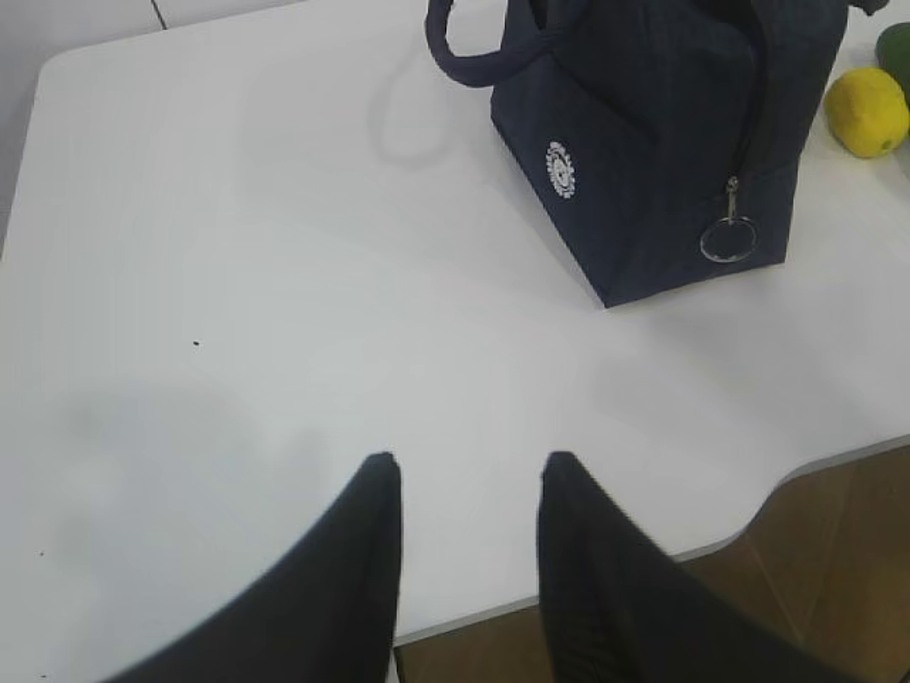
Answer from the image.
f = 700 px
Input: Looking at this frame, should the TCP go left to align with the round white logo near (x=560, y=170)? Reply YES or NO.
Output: NO.
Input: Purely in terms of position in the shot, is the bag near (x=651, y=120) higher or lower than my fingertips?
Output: Higher.
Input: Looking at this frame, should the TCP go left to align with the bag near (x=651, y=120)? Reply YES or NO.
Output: NO.
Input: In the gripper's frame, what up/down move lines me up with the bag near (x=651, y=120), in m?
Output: 0.040 m up.
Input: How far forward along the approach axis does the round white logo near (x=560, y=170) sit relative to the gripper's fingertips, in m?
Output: 0.333 m.
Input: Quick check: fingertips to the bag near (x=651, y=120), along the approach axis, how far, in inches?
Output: 9.8 in.
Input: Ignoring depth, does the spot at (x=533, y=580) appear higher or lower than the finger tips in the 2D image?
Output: Lower.
